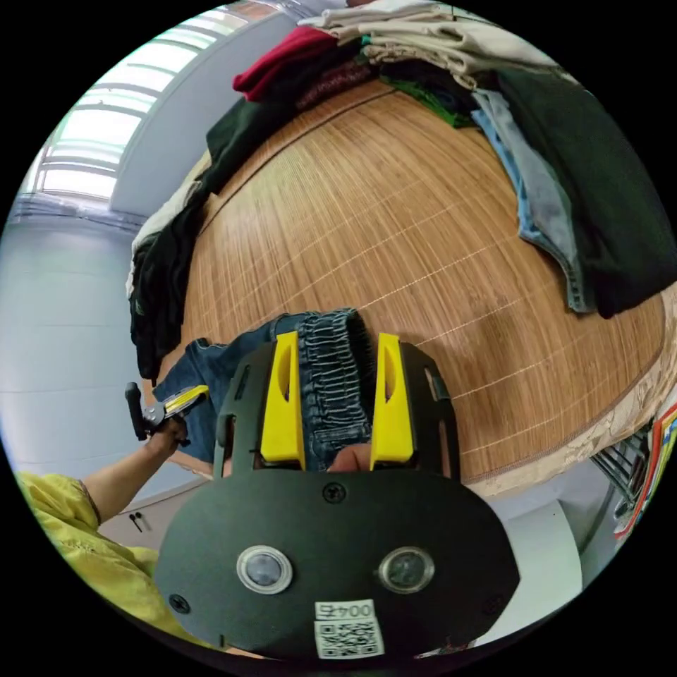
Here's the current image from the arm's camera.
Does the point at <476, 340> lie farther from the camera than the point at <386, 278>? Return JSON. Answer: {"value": false}
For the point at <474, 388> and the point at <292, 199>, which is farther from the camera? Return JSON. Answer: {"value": "point at <292, 199>"}
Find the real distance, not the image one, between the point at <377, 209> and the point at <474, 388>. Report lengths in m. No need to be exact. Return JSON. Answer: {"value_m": 0.22}
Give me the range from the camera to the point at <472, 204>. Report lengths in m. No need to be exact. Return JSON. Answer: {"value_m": 0.15}
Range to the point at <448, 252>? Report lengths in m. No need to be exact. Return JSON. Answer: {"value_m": 0.16}
